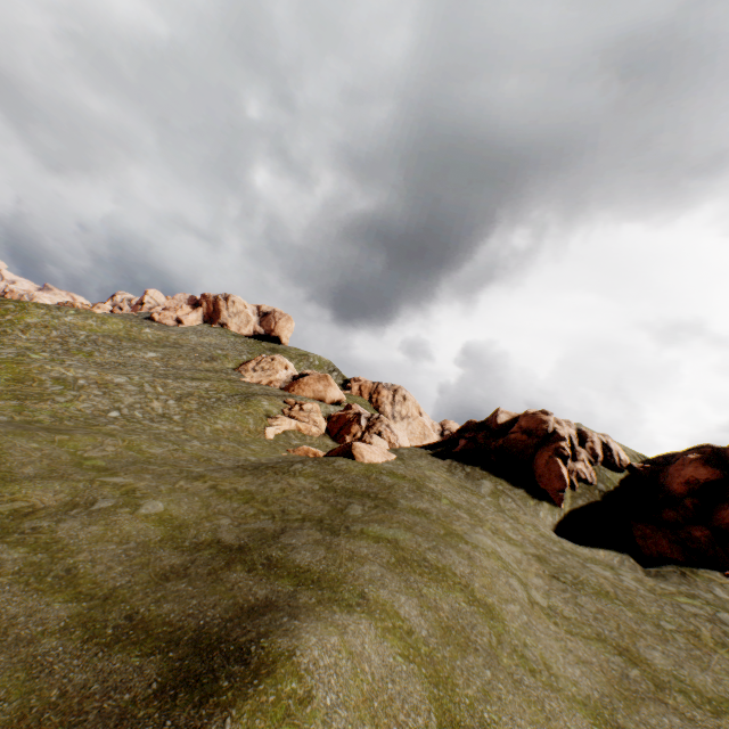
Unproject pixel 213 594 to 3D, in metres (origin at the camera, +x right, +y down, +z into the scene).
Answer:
(-3.28, 4.98, 7.91)

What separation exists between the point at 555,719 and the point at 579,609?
5.57m

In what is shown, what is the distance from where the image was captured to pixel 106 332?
6203 centimetres

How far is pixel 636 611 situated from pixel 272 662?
1298 cm

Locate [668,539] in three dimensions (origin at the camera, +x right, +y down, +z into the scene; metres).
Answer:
(15.13, 8.72, 18.17)

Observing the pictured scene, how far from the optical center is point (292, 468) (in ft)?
61.6

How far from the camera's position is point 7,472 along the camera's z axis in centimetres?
1384

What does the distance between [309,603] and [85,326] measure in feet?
230

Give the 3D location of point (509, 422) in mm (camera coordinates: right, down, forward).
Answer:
(10640, 4214, 26703)

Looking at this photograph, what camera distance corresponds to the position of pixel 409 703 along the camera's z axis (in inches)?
235

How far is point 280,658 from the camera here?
18.2 ft

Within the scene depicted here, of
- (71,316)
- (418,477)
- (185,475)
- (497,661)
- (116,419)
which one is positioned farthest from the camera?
(71,316)

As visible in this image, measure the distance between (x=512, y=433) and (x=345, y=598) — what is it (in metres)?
18.8

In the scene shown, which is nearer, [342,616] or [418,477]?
[342,616]

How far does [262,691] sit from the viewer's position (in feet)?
16.3

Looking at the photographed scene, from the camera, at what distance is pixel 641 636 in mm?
10852

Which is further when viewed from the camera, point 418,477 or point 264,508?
point 418,477

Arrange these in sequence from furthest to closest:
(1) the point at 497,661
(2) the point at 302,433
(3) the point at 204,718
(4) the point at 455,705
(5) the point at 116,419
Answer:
(2) the point at 302,433 > (5) the point at 116,419 > (1) the point at 497,661 > (4) the point at 455,705 > (3) the point at 204,718

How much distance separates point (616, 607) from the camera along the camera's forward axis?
12102mm

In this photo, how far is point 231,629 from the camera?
258 inches

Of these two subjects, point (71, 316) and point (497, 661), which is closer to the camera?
point (497, 661)

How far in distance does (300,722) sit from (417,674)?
2683 millimetres

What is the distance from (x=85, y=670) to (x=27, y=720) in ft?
3.08
